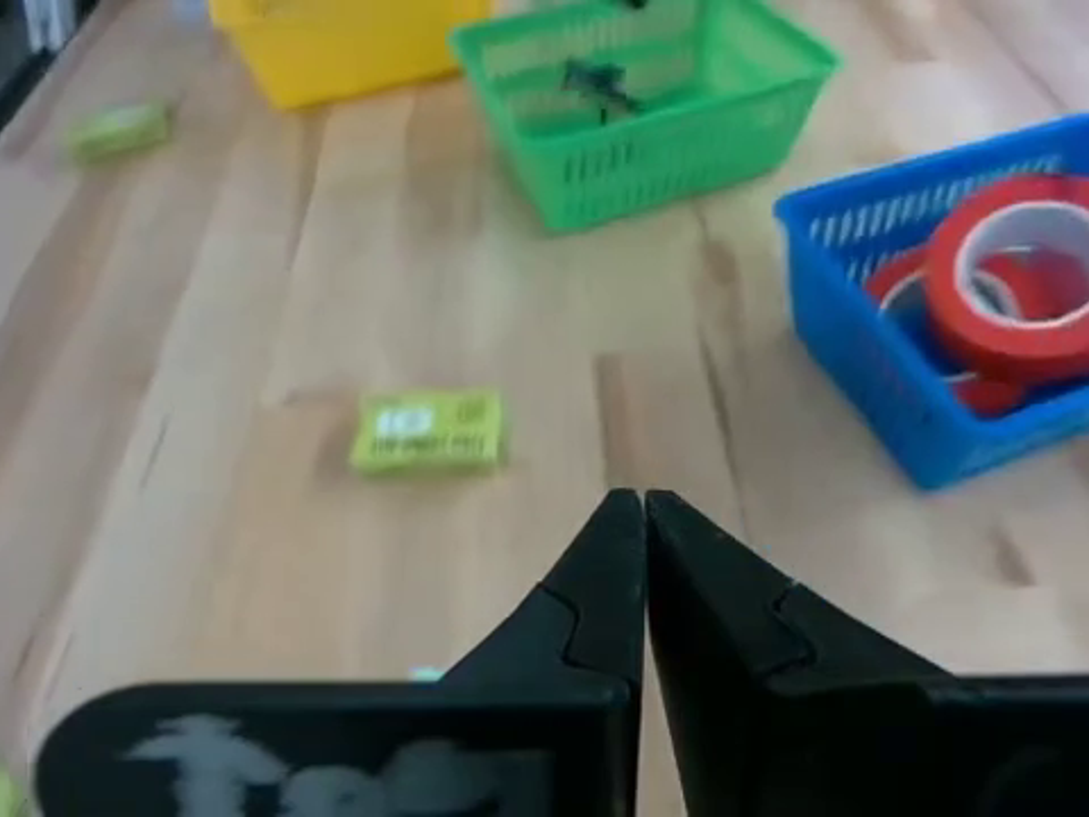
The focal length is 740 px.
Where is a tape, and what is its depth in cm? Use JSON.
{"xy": [1056, 214], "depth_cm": 22.4}
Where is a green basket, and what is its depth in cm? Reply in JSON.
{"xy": [729, 69], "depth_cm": 39.1}
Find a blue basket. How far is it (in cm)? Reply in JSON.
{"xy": [865, 216], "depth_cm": 28.0}
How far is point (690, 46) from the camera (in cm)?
40.4
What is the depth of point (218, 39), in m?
0.475
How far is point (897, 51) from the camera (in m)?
0.440
